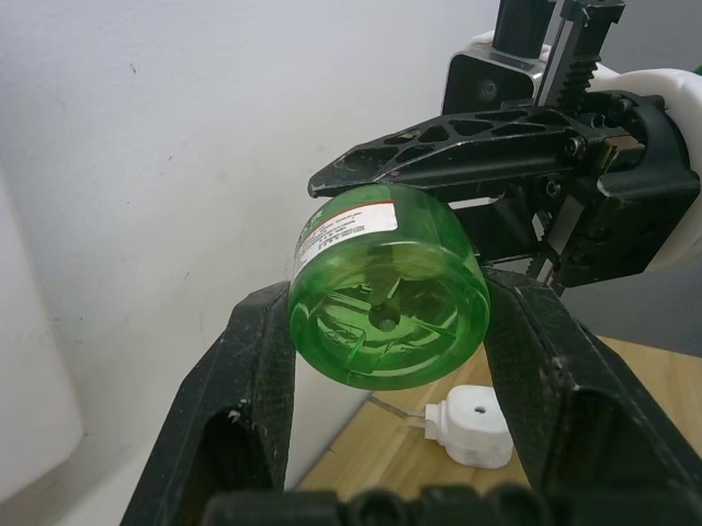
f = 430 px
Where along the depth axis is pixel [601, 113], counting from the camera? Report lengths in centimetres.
approx. 12.2 centimetres

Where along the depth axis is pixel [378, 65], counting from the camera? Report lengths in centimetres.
approx. 39.6 centimetres

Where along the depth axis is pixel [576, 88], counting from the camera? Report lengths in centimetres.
approx. 11.9 centimetres

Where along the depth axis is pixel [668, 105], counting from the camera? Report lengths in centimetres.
approx. 11.8 centimetres

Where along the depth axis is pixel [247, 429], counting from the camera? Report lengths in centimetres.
approx. 6.1 centimetres

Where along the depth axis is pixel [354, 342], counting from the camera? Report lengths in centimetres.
approx. 9.1 centimetres

